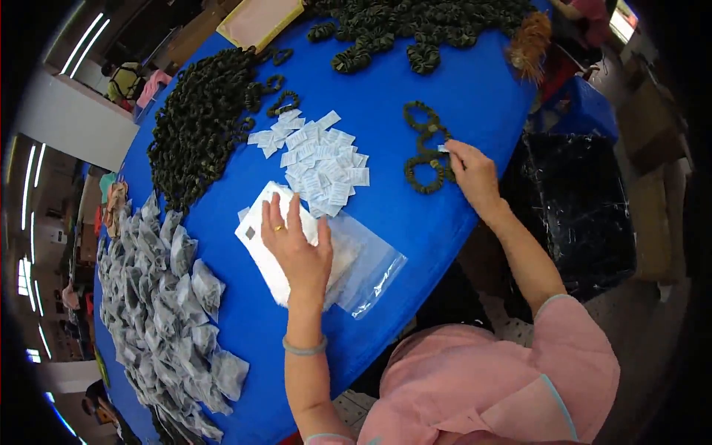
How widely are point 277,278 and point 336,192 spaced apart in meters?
0.193

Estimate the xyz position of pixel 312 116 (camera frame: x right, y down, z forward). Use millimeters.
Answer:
(-96, -247, 468)

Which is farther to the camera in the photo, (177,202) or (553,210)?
(553,210)

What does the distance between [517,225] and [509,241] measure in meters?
0.029

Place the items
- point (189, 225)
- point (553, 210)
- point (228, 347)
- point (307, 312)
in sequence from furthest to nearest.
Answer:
1. point (553, 210)
2. point (189, 225)
3. point (228, 347)
4. point (307, 312)

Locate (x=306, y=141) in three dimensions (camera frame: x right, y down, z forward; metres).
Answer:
(-0.097, -0.171, 0.438)

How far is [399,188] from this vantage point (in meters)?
0.394

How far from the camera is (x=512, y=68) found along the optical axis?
0.363 m

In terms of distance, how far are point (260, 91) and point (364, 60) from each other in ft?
0.954

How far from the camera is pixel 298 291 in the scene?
29.2cm

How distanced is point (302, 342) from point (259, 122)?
500 mm

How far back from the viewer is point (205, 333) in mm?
412

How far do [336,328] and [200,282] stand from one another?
0.320 m

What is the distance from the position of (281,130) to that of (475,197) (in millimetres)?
417

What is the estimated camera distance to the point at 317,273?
0.960 feet

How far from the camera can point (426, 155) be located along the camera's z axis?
15.24 inches

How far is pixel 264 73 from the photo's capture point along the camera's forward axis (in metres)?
0.524

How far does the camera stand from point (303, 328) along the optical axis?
0.293 m

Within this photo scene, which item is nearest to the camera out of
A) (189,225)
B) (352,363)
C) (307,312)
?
(307,312)

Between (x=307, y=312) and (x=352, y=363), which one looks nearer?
(x=307, y=312)

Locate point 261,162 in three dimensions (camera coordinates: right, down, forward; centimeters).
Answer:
(-21.2, -14.4, 47.4)

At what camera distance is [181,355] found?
1.220 feet

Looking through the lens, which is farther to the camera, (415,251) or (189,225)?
(189,225)
